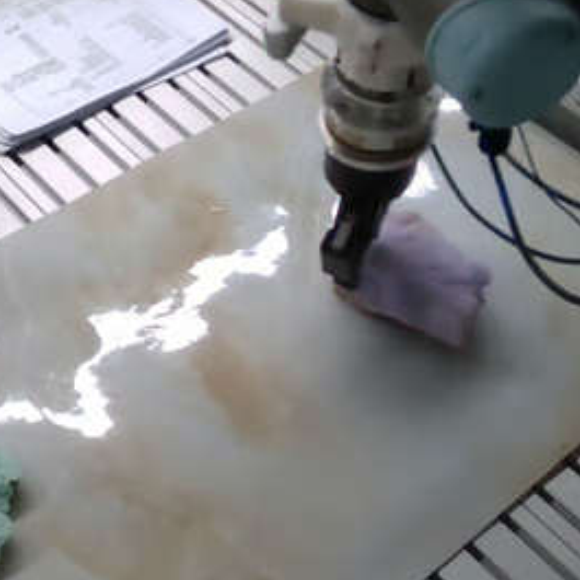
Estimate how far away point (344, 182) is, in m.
0.783
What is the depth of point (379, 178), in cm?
76.7
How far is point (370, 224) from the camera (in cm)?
83.7
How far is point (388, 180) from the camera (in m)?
0.771
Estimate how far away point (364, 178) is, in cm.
77.0
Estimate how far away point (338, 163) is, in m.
0.773
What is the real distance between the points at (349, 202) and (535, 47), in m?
0.281
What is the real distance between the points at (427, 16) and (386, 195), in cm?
23.2
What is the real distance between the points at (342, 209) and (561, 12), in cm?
29.1
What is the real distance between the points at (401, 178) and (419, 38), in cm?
20.4
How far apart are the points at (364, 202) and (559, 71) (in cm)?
25.6
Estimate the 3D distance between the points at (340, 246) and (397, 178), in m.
0.074
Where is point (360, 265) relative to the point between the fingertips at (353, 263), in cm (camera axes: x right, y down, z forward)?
0.5, 0.3, -1.2
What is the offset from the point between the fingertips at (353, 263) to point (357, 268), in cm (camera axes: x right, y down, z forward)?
0.2, 0.5, -1.8
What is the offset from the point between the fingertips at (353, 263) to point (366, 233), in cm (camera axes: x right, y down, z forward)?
0.4, -2.0, -6.6
